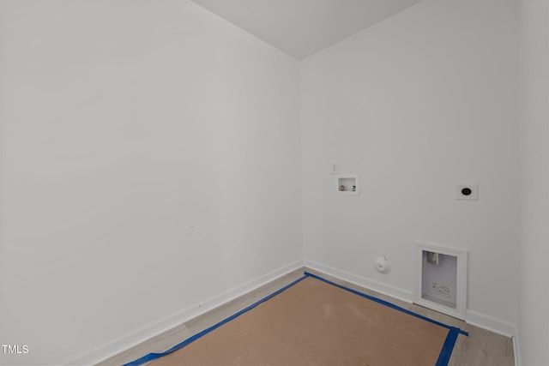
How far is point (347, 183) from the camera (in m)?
2.393
